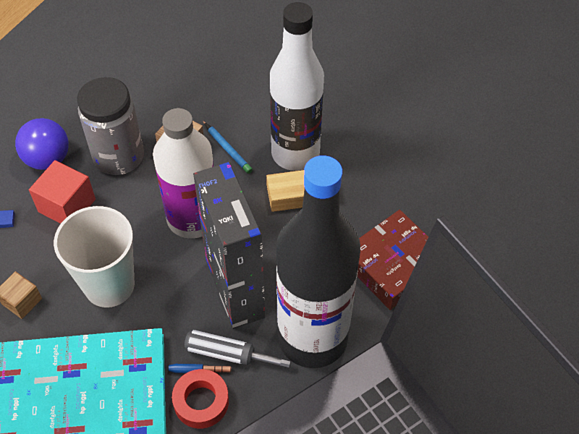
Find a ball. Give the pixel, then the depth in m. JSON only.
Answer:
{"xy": [41, 143], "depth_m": 1.017}

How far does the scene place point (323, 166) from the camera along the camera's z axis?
695 millimetres

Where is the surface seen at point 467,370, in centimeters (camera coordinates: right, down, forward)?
(16.6, 14.3, 81.4)

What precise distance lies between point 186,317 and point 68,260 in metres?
0.14

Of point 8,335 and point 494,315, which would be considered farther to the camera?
point 8,335

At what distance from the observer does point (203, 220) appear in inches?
34.92

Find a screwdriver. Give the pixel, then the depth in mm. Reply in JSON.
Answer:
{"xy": [227, 349], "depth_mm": 910}

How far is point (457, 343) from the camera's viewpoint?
0.81 m

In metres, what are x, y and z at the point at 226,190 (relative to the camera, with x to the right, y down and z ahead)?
(-0.061, -0.025, 0.836)

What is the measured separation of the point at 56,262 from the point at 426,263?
0.43m

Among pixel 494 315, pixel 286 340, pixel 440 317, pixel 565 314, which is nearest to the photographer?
pixel 494 315

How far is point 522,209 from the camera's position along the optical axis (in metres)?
1.03

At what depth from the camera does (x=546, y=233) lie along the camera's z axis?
40.05 inches

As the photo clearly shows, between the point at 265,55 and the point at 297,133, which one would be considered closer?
the point at 297,133

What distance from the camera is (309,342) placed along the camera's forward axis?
0.87 m

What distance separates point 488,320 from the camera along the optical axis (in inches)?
29.97

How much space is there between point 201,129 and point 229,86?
11.1 centimetres

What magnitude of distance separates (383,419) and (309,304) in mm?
163

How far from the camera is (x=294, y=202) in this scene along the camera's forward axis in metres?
1.02
